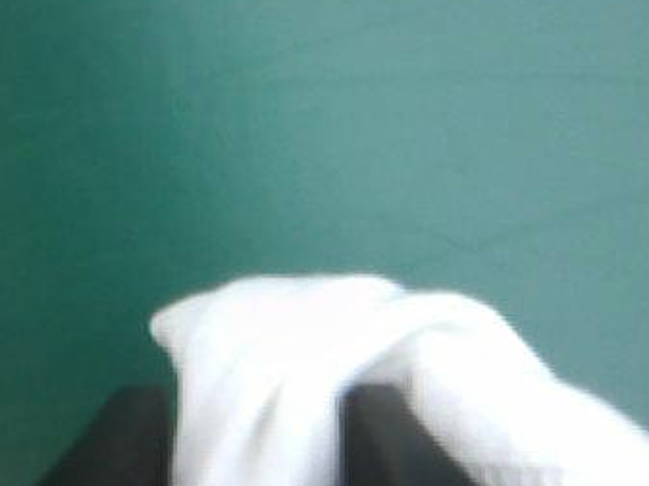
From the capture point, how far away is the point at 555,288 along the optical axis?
0.16 metres

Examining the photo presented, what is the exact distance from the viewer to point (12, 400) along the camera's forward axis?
0.17 metres

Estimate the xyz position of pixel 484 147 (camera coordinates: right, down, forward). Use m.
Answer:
(0.027, -0.016, 0.165)

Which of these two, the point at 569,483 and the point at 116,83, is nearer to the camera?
the point at 569,483

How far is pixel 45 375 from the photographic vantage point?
165 mm

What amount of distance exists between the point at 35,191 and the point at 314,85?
0.05 m

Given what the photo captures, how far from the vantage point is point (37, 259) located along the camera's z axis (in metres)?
0.17

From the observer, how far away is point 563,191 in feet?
0.53

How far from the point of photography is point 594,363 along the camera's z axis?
0.523 ft

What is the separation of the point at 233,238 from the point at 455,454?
6.3 centimetres

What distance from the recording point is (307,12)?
0.556 ft

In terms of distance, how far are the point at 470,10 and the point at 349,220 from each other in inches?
1.68

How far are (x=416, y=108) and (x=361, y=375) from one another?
0.06m

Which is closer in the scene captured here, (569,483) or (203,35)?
(569,483)

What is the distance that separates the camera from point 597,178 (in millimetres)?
163

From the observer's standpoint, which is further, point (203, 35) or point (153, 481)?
point (203, 35)

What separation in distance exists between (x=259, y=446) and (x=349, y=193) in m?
0.06

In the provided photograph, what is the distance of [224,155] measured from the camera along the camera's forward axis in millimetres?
167

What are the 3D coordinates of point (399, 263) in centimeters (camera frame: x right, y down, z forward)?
(1.3, 0.3, 16.3)

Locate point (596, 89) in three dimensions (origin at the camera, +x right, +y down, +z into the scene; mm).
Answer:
(46, -26, 164)
